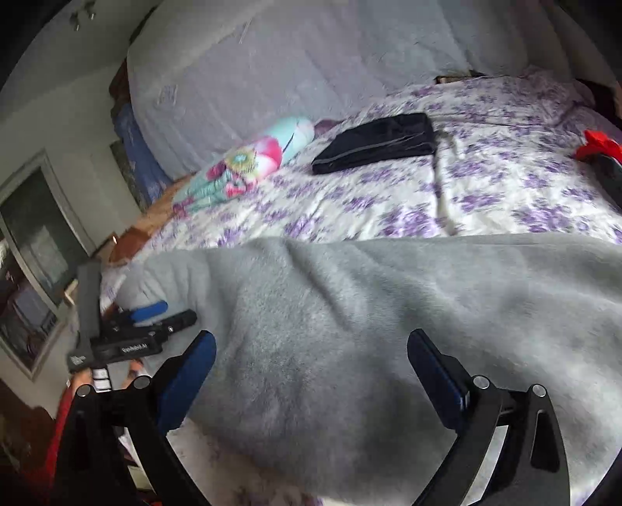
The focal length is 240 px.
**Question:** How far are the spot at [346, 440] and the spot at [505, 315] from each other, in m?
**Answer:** 0.109 meters

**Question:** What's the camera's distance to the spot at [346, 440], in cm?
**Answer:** 9.7 centimeters

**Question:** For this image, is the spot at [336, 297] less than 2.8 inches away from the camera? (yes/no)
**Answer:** No

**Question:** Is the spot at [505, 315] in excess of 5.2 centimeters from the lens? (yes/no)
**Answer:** Yes

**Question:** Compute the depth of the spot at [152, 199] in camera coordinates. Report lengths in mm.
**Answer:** 1419 millimeters

